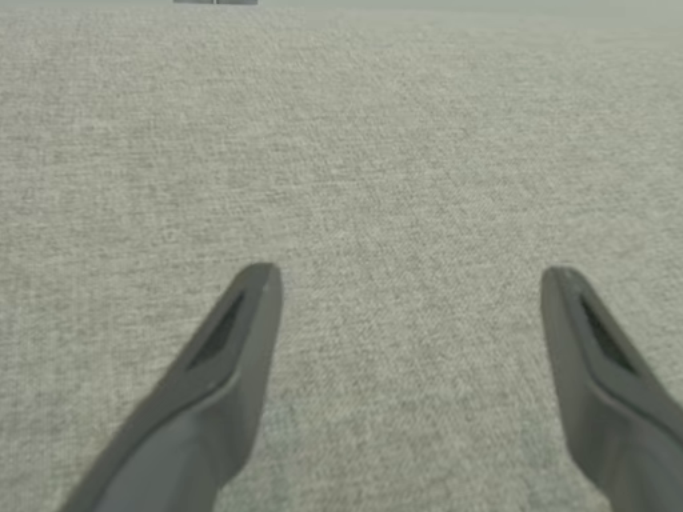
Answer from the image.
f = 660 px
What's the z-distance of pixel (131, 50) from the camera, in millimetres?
227 mm.
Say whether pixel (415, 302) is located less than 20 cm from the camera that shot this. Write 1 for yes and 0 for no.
1
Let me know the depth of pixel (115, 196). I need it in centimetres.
16 cm from the camera.
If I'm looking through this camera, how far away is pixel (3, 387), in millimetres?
Close to 119 mm.
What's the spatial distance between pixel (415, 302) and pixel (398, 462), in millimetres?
roughly 40 mm
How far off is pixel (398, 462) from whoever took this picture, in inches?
It's 5 in away.
